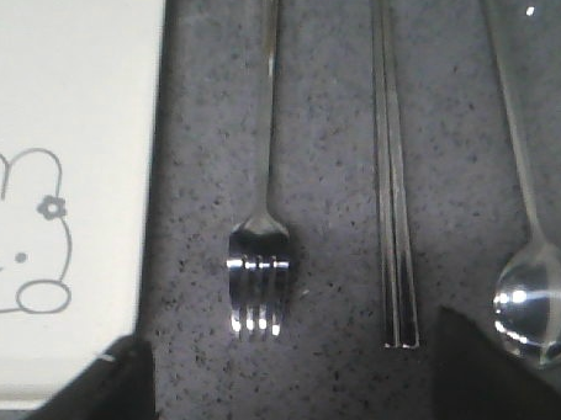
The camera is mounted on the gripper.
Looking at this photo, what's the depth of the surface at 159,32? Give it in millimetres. 269 millimetres.
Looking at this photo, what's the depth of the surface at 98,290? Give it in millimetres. 241 millimetres.
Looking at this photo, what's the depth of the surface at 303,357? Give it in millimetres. 235 millimetres.
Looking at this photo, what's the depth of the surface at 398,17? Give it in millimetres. 288 millimetres.
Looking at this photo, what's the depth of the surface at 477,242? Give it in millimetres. 250 millimetres.
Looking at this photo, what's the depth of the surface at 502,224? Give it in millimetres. 253 millimetres.
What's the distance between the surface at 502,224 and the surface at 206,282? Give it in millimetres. 125 millimetres.
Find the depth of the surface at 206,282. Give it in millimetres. 245 millimetres.
